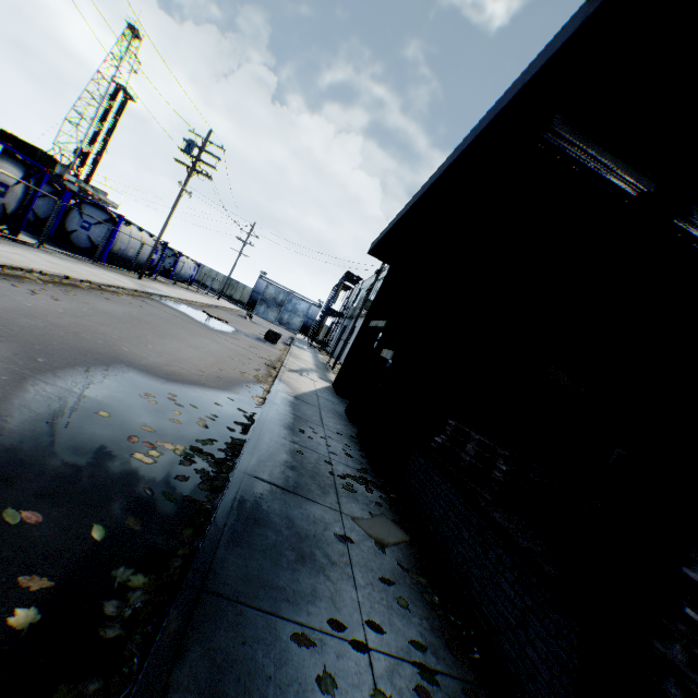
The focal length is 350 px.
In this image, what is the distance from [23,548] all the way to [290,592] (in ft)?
6.27

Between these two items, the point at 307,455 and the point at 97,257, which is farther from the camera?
the point at 97,257

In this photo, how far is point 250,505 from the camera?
3758 mm

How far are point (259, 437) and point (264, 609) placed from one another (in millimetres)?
3307

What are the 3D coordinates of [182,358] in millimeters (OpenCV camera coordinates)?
(-4345, 242, 9117)

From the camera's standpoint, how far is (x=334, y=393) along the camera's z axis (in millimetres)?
14133

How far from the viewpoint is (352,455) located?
7.22 meters

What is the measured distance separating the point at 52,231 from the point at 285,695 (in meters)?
25.0

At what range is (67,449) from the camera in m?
3.55

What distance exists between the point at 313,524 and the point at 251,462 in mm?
1265

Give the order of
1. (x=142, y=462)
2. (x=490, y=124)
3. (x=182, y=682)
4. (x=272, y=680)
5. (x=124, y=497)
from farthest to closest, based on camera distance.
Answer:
(x=490, y=124), (x=142, y=462), (x=124, y=497), (x=272, y=680), (x=182, y=682)

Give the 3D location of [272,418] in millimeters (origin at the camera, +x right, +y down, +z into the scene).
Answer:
(-1559, 1404, 7074)

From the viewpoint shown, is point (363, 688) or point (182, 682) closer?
point (182, 682)

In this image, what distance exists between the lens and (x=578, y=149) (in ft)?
14.9

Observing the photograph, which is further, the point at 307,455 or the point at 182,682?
the point at 307,455

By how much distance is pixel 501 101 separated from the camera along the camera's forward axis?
15.1ft

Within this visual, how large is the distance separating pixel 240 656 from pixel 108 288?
1534cm

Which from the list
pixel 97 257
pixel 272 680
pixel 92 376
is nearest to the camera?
pixel 272 680

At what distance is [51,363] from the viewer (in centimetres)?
526

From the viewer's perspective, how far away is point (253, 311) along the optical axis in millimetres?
58562

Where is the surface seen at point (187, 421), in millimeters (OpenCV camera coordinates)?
(-2570, 1151, 5539)

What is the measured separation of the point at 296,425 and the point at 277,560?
424 cm

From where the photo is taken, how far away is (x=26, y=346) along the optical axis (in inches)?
214
